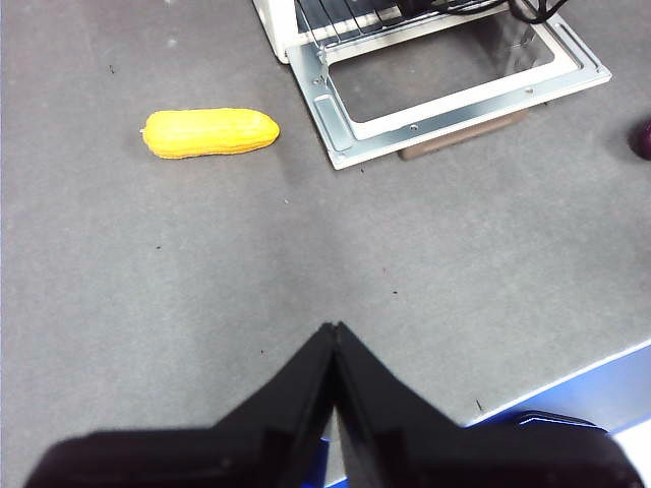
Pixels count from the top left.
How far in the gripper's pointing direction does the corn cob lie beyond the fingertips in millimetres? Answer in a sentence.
The remaining forward travel before the fingers are even with the corn cob is 368 mm.
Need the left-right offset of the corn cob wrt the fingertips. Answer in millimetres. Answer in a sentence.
Laterally, the corn cob lies away from the gripper tips by 123 mm to the left.
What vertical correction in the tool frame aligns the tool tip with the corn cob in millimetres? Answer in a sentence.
Looking through the wrist camera, the vertical separation between the gripper's forward line and the corn cob is 13 mm up.
